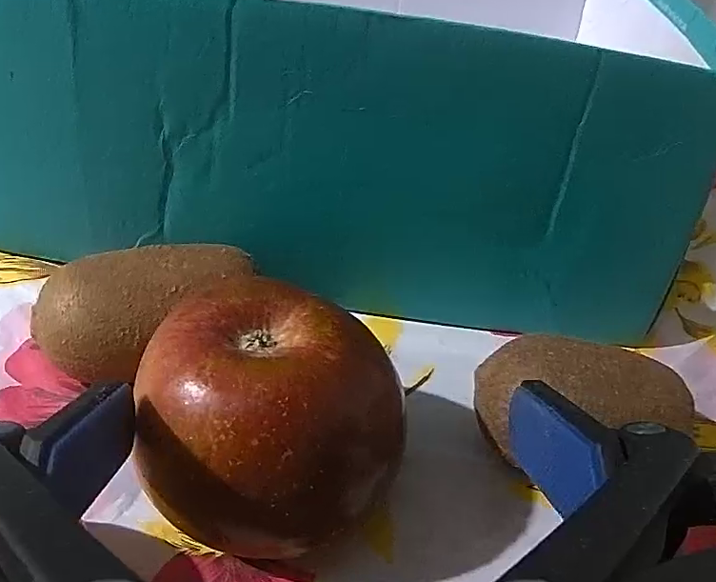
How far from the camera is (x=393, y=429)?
0.161 meters

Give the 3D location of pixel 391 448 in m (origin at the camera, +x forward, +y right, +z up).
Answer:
(0.160, 0.008, -0.036)

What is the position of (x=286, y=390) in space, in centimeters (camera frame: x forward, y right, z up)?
(14.6, -1.5, -2.1)

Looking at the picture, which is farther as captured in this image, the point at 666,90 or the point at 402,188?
the point at 402,188

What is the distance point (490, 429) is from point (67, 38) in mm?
163

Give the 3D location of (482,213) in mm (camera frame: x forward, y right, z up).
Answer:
(215, 38, 23)

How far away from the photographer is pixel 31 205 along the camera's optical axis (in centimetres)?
22.6

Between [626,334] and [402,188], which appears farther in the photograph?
[626,334]

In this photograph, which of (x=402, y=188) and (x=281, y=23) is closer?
(x=281, y=23)

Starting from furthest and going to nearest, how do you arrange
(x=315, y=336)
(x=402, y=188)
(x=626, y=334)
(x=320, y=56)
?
(x=626, y=334), (x=402, y=188), (x=320, y=56), (x=315, y=336)

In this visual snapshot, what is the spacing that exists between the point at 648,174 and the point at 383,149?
0.082 meters

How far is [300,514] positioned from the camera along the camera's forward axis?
147mm

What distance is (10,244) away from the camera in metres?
0.239

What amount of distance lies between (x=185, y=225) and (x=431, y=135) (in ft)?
0.280

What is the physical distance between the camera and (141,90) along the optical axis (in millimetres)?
193

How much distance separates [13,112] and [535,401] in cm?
17.9

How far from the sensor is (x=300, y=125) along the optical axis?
19.8 cm

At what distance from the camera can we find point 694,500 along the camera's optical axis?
8.5 centimetres

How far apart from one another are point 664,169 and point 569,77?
4.5 cm

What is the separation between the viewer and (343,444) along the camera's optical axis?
149 millimetres

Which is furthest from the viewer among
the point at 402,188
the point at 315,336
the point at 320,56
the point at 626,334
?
the point at 626,334

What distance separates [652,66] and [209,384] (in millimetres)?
144

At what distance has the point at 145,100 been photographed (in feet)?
0.643
